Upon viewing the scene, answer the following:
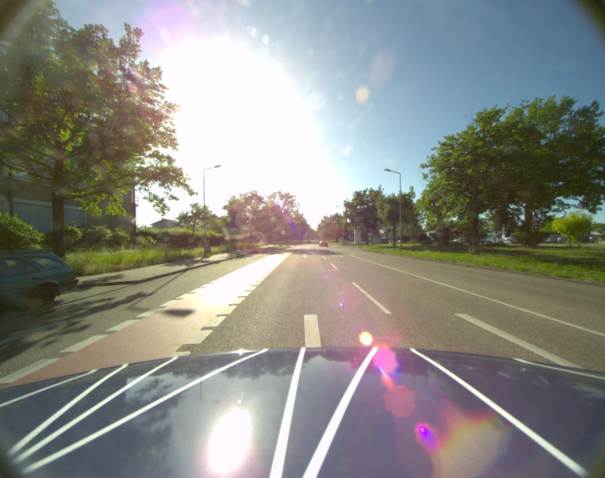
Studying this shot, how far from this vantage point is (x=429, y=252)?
2034 centimetres

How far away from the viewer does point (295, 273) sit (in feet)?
34.4

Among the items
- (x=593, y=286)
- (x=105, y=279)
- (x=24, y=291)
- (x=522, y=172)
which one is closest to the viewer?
(x=24, y=291)

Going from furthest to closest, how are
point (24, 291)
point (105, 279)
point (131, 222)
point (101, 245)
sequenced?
1. point (131, 222)
2. point (101, 245)
3. point (105, 279)
4. point (24, 291)

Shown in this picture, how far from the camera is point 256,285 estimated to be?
7.98 metres

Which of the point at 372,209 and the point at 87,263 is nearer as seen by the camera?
the point at 87,263

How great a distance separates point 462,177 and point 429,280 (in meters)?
8.38

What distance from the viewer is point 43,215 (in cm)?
1649

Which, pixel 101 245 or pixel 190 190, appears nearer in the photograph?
pixel 190 190

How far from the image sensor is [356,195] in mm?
38513

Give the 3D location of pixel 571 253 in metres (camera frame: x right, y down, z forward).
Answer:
(20.31, 0.88, 16.11)

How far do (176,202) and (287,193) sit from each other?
91.7ft

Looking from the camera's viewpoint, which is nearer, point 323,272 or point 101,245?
point 323,272

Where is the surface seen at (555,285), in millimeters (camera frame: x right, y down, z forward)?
(9417, 1648, 7945)

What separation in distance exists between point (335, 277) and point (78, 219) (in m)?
24.0

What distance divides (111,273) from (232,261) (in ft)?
25.5

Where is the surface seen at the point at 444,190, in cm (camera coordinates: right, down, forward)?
(887, -323, 1339)

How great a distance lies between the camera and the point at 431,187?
1714 cm

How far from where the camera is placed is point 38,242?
36.0 ft

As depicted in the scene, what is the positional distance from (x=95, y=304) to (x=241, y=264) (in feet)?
29.6

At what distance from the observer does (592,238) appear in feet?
51.3

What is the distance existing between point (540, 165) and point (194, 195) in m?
21.9

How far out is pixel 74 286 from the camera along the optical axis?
6.22m
